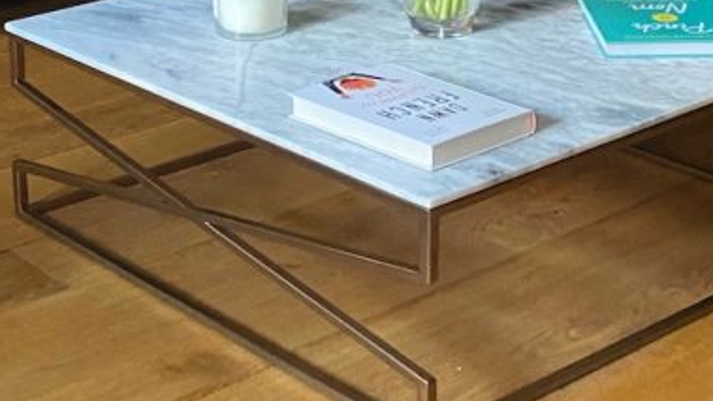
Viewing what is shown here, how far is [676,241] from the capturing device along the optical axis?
2430 millimetres

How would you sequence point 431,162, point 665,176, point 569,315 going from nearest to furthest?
point 431,162, point 569,315, point 665,176

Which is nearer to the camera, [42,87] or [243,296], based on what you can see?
[243,296]

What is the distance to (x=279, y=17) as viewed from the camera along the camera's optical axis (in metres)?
2.28

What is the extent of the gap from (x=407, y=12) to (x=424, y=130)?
475 millimetres

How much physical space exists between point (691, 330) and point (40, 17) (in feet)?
3.50

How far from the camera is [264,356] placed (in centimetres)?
211

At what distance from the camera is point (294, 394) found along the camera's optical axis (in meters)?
2.03

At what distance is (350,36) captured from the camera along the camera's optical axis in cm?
230

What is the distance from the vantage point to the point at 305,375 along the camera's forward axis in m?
2.05

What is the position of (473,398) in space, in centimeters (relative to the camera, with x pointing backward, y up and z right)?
(-202, -25, 15)

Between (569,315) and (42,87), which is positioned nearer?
(569,315)

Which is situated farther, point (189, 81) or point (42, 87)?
point (42, 87)

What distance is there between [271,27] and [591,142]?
0.57 m

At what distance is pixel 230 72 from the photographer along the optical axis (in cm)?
215

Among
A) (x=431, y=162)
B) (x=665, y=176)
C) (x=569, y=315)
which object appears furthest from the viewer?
(x=665, y=176)

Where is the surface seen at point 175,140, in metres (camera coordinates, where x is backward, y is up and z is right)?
(-2.81, 0.11, -0.32)

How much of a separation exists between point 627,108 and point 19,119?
4.24 ft

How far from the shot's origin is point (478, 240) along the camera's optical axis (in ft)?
8.01

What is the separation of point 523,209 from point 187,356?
680mm

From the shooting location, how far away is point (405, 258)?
2382mm

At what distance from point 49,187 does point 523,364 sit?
3.09 ft

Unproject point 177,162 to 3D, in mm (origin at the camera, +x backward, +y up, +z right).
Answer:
(-2665, 65, -305)
